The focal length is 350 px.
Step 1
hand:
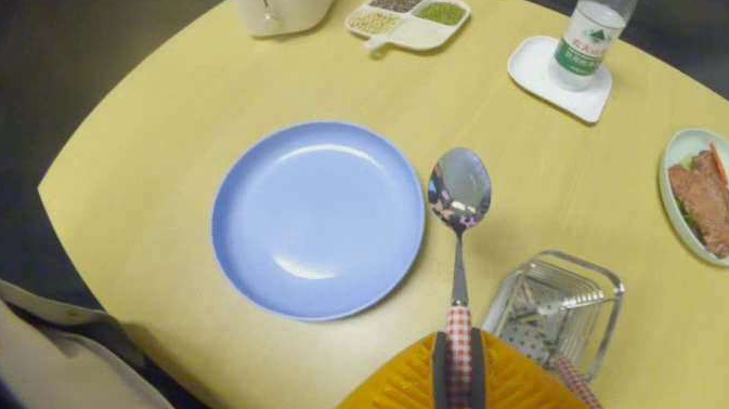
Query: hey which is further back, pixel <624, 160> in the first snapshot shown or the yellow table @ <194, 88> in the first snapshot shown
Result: yellow table @ <194, 88> in the first snapshot shown
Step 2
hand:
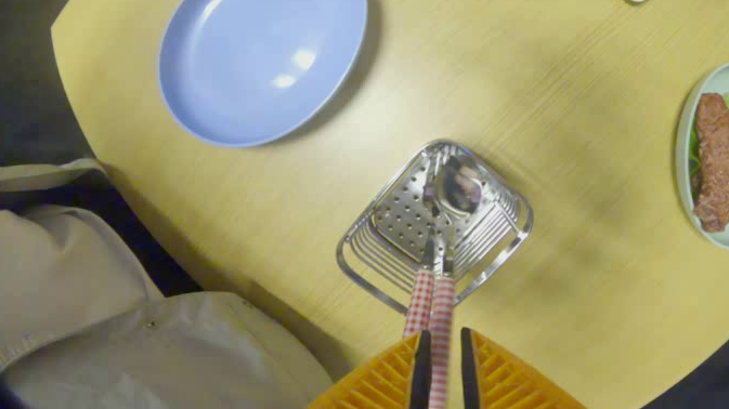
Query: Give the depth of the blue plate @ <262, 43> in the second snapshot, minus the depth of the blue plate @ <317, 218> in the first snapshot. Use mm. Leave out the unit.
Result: -62
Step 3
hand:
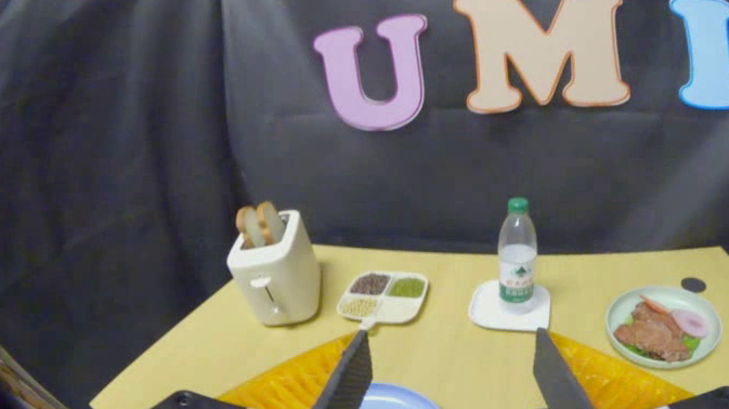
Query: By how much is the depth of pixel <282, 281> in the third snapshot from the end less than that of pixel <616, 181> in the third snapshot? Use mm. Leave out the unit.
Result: 274
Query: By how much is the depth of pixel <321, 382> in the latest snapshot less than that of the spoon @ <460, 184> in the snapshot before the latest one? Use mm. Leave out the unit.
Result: 162
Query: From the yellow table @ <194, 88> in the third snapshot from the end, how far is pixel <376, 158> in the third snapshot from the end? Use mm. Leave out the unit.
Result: 334
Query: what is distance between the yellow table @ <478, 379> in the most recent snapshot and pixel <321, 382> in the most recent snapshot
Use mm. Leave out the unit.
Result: 422
